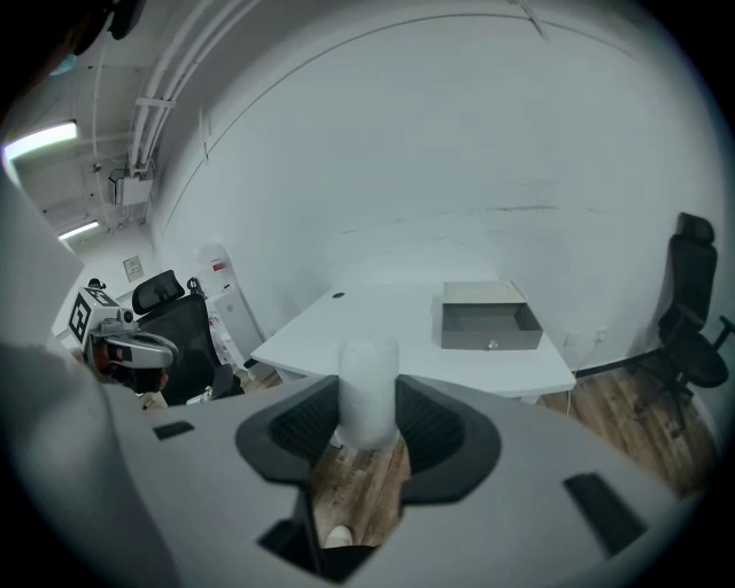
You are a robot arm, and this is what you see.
Q1. Locate a white cylinder with one point.
A1. (369, 373)

Q2. What's the camera's distance to the spot at (481, 322)?
A2. 42.0 cm

Q3. Please estimate how far the spot at (239, 331) lies from the spot at (380, 249).
A3. 136.9 cm

